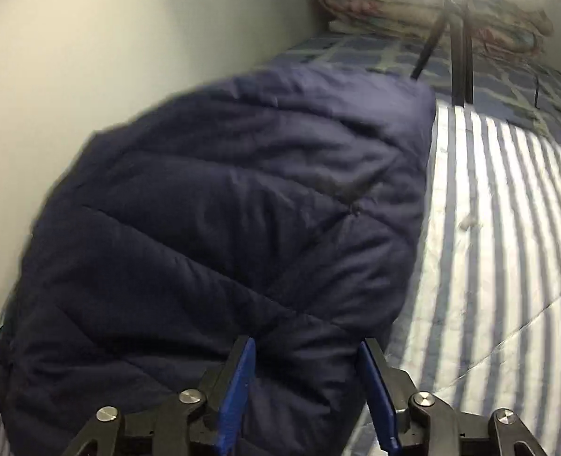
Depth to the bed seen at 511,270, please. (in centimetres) Around 14.0 centimetres.
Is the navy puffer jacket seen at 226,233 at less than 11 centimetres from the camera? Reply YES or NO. NO
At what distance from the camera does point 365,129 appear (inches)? I'd estimate 6.7 inches.
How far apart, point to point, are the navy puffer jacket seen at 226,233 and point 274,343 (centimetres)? They're about 5.7 centimetres apart.
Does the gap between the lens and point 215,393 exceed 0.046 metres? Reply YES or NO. YES
